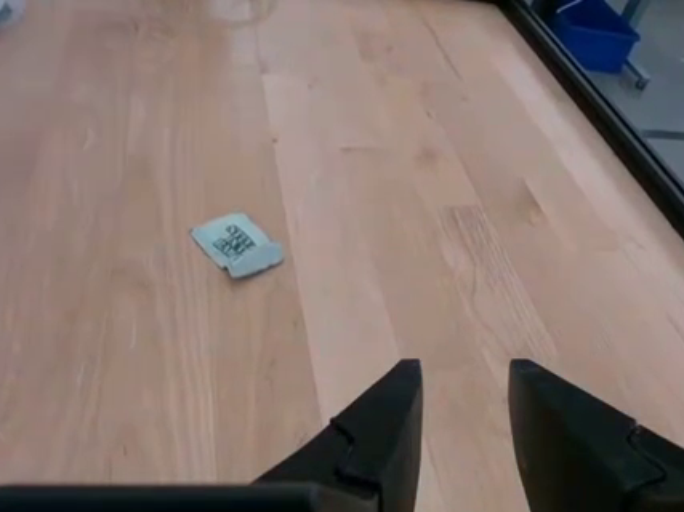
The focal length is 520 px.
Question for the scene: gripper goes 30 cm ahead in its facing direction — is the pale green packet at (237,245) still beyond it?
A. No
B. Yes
A.
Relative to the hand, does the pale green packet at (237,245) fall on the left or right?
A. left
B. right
A.
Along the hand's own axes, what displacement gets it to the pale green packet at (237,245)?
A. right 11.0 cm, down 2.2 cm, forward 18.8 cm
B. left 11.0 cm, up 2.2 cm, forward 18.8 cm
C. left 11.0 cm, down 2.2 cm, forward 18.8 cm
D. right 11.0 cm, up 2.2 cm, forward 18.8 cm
C.
